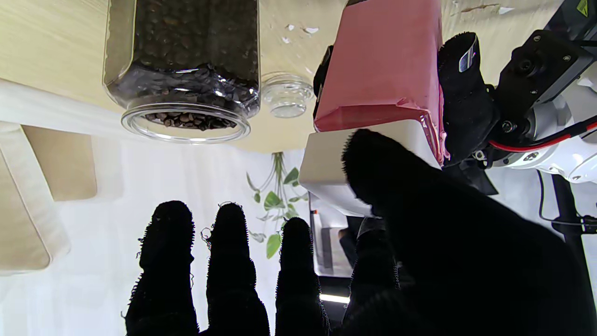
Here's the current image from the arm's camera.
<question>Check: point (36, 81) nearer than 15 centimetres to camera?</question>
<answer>no</answer>
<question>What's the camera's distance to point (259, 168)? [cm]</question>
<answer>Close to 98.7 centimetres.</answer>
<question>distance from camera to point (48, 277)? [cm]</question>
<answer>Somewhere near 35.7 centimetres.</answer>
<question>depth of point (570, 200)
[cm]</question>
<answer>I'd say 66.2 centimetres.</answer>
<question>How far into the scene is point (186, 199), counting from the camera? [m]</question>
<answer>Estimated at 0.623 metres.</answer>
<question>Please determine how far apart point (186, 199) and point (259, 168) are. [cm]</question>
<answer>Straight line: 39.4 centimetres.</answer>
